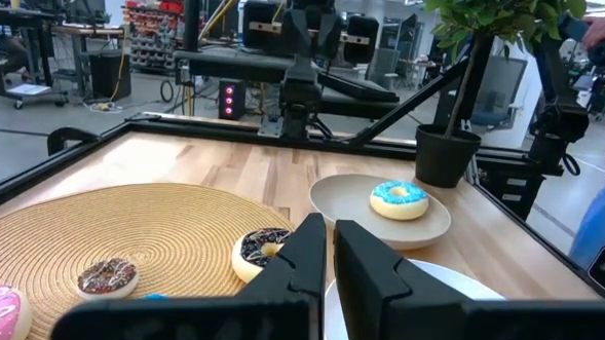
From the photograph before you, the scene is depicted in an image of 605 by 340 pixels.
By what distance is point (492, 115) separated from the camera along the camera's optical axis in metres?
3.60

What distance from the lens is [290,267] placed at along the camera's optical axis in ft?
0.23

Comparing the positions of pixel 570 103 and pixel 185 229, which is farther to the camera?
pixel 570 103

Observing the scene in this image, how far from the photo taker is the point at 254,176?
654 mm

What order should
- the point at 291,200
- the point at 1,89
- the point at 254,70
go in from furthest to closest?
the point at 1,89 > the point at 254,70 > the point at 291,200

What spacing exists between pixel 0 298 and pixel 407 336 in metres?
0.31

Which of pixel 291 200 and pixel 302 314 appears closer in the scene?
pixel 302 314

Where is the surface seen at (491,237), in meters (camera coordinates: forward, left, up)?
(0.526, -0.302, -0.108)

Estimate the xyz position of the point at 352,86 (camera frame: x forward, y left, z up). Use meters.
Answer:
(1.145, -0.173, 0.286)

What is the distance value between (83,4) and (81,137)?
4.47 metres

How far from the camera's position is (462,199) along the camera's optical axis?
0.66 meters

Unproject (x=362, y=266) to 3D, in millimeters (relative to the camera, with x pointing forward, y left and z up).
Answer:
(72, -13, -21)

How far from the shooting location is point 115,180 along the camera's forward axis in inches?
22.66

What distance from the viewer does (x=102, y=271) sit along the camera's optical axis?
301mm

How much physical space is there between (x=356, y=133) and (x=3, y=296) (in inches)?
32.20

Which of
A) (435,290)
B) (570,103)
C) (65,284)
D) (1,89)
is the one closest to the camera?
(435,290)

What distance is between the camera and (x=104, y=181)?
567 mm

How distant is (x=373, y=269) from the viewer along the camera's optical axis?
69 mm

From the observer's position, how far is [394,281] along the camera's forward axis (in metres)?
0.06

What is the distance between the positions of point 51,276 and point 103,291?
0.286 feet

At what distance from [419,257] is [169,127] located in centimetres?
68.7

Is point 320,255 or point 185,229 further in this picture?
point 185,229

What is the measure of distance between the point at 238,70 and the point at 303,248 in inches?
48.15
